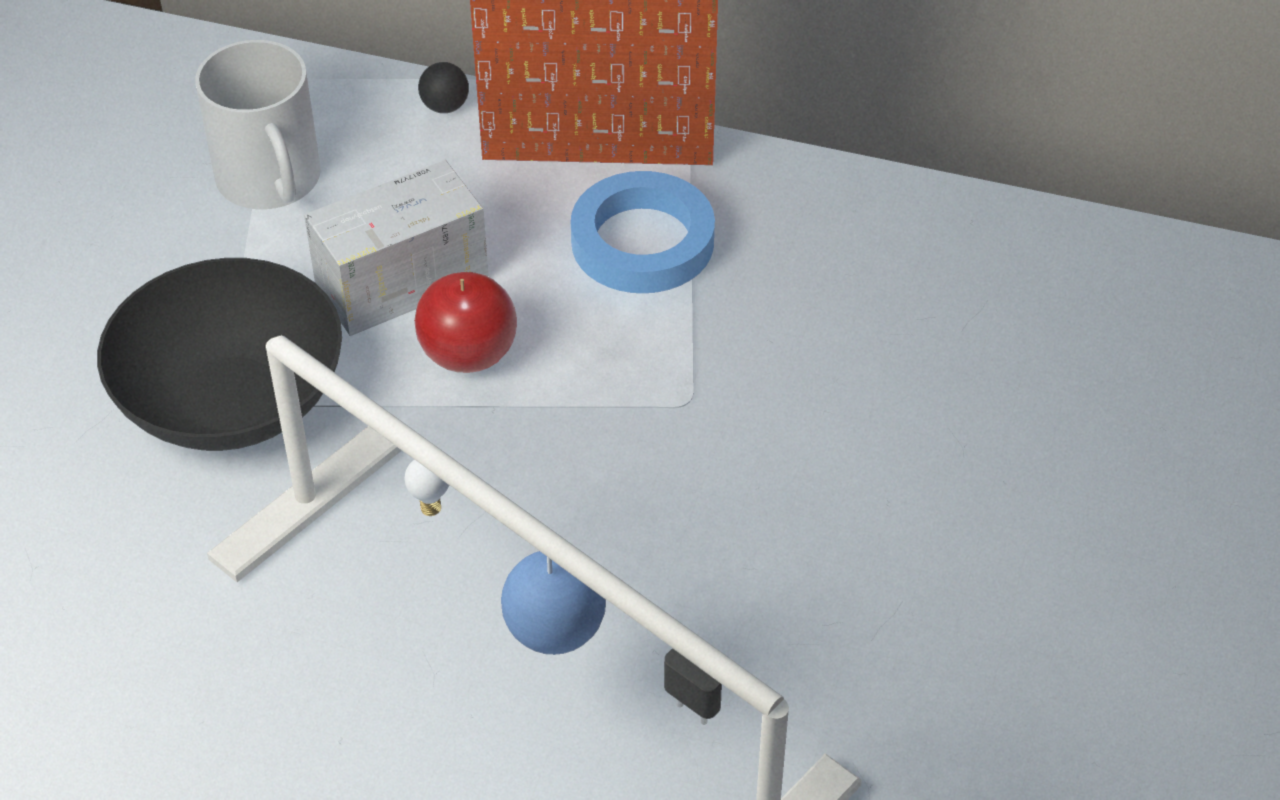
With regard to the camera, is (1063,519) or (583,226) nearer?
(1063,519)

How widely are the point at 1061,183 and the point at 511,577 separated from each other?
3.144 feet

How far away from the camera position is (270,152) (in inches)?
68.84

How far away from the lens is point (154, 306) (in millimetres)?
1665

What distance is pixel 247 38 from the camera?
1.935 m

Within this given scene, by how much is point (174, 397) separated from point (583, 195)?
14.21 inches

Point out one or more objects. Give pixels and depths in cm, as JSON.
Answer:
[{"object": "bulb", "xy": [425, 488], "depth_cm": 141.1}, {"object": "ball", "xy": [443, 87], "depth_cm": 183.6}]

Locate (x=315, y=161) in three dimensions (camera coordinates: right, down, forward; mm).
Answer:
(-263, -194, 1799)

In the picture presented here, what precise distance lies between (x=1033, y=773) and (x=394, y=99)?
0.808 m

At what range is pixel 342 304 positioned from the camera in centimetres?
168.0

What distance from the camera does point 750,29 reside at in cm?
212.7

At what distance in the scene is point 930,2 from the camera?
2.039 metres

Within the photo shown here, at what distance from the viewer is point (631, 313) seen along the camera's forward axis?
1.715 metres

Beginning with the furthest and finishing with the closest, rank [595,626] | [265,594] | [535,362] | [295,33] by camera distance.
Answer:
[295,33] → [535,362] → [265,594] → [595,626]

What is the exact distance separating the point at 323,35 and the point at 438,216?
2.289 ft

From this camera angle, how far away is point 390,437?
140.9cm

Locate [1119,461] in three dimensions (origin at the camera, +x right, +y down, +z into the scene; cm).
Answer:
(35.0, 4.5, 161.9)

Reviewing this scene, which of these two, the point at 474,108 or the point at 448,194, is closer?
the point at 448,194
